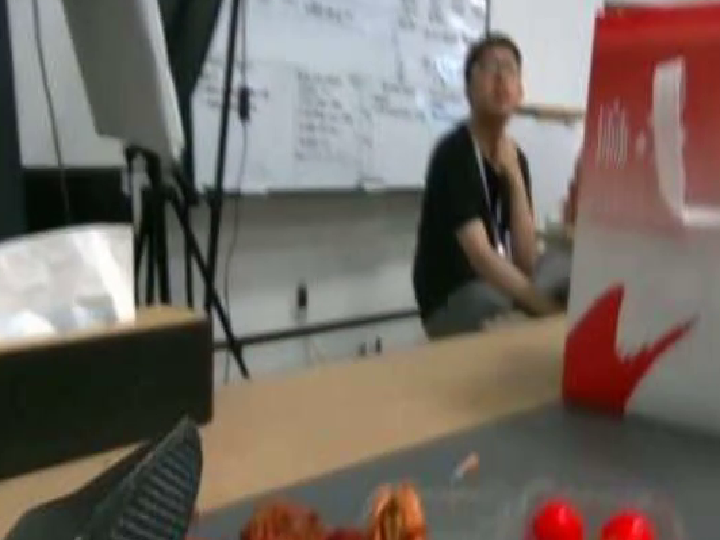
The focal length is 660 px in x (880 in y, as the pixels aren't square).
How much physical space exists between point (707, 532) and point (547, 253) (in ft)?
5.247

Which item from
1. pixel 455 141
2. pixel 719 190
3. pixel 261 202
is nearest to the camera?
pixel 719 190

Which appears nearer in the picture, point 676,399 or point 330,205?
point 676,399

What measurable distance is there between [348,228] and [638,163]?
8.493ft

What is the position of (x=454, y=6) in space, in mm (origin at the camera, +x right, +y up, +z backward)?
(439, 896, -3077)

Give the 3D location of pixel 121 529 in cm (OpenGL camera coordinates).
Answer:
(-3.3, -2.7, -9.1)

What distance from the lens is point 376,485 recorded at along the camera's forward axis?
50.3cm

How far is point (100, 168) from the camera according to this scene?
8.757 ft

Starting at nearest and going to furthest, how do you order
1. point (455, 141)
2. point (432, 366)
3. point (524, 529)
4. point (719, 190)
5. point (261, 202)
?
point (524, 529) → point (719, 190) → point (432, 366) → point (455, 141) → point (261, 202)

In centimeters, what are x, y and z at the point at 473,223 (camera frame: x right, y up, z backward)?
(37.9, 11.1, -217.9)

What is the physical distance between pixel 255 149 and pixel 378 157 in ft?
1.891

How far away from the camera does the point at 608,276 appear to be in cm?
61.6

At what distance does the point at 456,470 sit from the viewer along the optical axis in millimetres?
517

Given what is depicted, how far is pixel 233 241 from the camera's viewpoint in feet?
9.418

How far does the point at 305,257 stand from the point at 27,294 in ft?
8.124

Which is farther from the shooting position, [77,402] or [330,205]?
[330,205]

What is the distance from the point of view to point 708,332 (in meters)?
0.565

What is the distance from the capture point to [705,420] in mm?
564

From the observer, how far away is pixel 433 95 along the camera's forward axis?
307.6 centimetres

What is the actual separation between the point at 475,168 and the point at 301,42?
0.905 metres

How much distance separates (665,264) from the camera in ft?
1.921

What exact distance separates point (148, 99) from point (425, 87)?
1.983 meters

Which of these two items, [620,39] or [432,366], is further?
[432,366]
